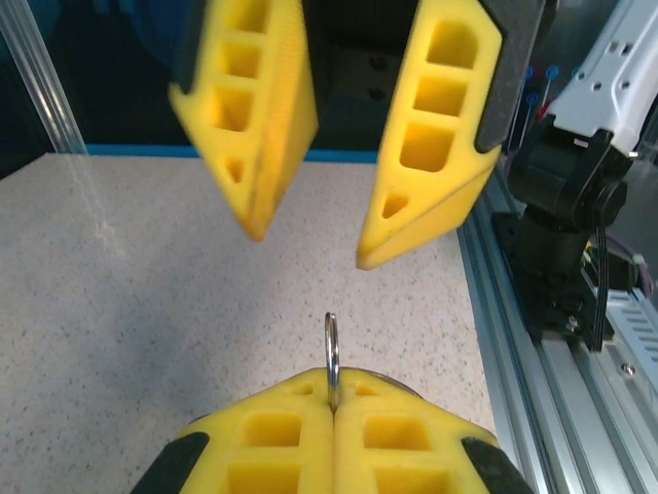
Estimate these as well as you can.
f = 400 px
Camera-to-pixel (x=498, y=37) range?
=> The depth is 8.5 centimetres.
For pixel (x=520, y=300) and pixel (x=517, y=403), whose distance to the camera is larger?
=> Pixel (x=520, y=300) is farther.
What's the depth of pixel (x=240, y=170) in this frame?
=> 9.5 centimetres, roughly.
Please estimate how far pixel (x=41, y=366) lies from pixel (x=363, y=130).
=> ~55.0 centimetres
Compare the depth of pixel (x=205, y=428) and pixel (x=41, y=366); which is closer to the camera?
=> It looks like pixel (x=205, y=428) is nearer.
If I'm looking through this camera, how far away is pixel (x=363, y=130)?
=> That's 68.3 centimetres.
